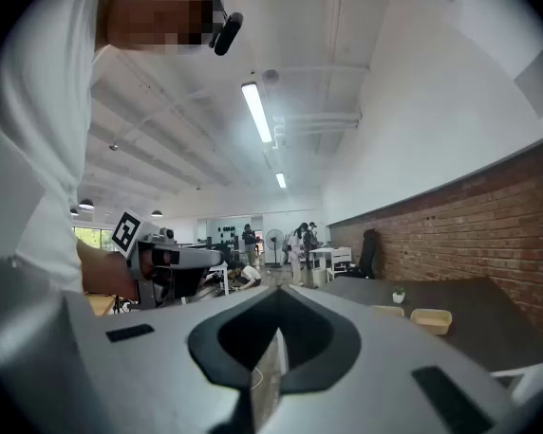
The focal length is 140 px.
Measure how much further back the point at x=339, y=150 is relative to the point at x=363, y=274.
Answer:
Roughly 1.00 metres.
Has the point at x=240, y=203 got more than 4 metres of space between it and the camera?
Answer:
Yes.
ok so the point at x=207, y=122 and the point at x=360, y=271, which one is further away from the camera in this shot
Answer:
The point at x=207, y=122.
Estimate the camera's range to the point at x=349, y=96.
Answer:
Roughly 1.59 metres.
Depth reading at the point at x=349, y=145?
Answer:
Roughly 2.25 metres.
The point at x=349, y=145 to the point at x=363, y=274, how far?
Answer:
Roughly 2.26 metres.
